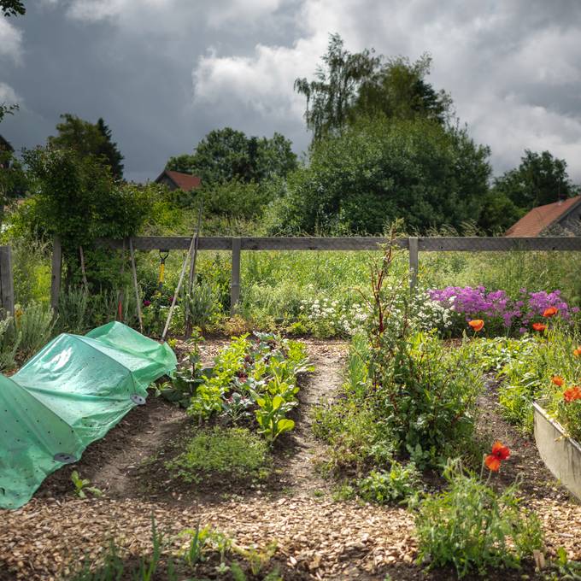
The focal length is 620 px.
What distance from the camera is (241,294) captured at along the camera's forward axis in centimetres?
923

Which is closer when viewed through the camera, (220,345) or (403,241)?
(220,345)

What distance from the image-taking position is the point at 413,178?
20281 millimetres

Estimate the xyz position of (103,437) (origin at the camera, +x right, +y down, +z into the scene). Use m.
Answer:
(-1.40, 1.11, 4.64)

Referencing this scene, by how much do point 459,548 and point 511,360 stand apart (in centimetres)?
335

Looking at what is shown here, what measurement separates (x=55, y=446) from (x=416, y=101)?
91.1 ft

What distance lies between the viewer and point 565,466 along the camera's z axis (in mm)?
3947

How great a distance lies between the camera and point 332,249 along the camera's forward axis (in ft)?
29.8

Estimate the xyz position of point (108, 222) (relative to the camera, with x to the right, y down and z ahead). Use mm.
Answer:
(-2620, -976, 8875)

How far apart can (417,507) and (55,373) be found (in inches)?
122

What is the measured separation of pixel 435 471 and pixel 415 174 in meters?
17.0

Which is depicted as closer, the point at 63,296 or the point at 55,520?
the point at 55,520

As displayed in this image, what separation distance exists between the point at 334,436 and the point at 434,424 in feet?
2.56

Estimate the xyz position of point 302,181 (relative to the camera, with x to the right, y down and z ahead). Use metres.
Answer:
(0.37, -3.51, 19.92)

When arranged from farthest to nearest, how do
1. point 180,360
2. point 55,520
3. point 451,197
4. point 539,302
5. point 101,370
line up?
point 451,197
point 539,302
point 180,360
point 101,370
point 55,520

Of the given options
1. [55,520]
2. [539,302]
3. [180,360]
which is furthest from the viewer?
[539,302]

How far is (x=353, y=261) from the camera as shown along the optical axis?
1132 cm

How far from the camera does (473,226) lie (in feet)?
46.3

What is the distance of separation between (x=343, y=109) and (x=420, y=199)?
856 cm

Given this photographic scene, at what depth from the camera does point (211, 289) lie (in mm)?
8914

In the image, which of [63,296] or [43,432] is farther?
[63,296]

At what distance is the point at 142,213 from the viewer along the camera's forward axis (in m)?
9.05

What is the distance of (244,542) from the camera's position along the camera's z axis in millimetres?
3018
